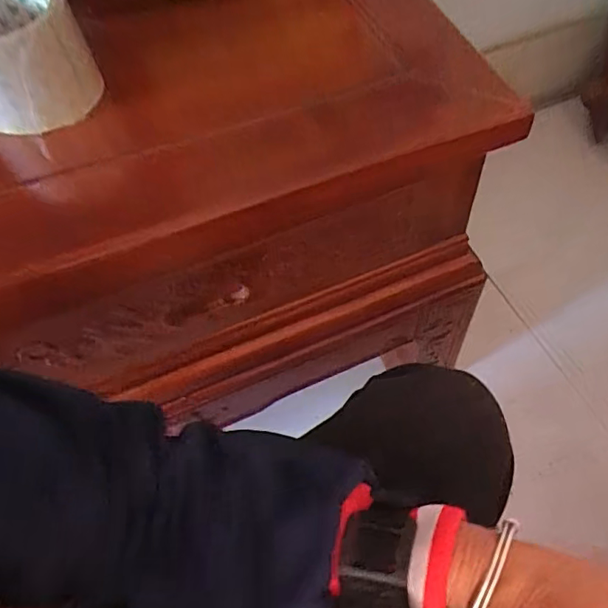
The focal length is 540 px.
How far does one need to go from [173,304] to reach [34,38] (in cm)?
18.9

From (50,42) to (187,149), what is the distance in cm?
10.0

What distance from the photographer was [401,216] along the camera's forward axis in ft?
1.588

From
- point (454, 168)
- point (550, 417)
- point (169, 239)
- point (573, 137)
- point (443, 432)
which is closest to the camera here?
point (443, 432)

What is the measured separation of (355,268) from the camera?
522 mm

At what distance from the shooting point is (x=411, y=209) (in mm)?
482

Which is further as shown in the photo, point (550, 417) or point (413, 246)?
point (550, 417)

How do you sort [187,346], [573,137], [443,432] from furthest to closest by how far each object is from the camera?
1. [573,137]
2. [187,346]
3. [443,432]

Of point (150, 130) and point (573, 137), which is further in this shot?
point (573, 137)

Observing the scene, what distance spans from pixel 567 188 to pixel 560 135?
0.129m

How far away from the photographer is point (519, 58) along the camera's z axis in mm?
1050

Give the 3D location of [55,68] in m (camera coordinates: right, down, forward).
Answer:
(-0.157, -0.153, 0.414)

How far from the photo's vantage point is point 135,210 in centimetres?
43.2

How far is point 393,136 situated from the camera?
0.514m

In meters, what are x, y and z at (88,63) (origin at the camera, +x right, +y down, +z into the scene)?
(-0.150, -0.172, 0.452)

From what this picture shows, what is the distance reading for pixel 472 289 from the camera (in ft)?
1.969

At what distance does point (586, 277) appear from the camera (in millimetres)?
1193

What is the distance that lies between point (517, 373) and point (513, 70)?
2.086 ft

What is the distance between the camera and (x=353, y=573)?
25.0 cm

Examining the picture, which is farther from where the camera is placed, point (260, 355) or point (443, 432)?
point (260, 355)

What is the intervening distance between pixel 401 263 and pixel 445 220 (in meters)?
0.061

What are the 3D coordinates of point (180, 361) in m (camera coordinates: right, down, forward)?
(-0.108, 0.055, 0.525)
